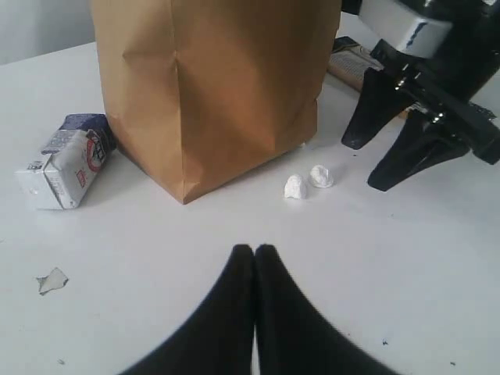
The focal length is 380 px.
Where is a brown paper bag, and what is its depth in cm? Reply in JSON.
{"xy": [212, 87], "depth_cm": 31.4}
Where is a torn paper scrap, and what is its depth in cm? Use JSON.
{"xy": [51, 280], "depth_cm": 30.1}
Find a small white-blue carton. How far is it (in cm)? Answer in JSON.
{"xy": [66, 161], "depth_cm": 34.4}
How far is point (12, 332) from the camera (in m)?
0.267
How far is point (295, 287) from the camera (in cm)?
9.1
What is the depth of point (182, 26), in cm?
27.3
